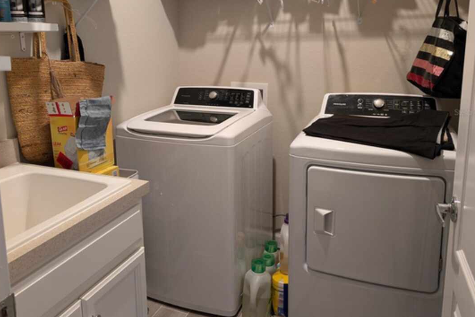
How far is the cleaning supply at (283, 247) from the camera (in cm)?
204.2
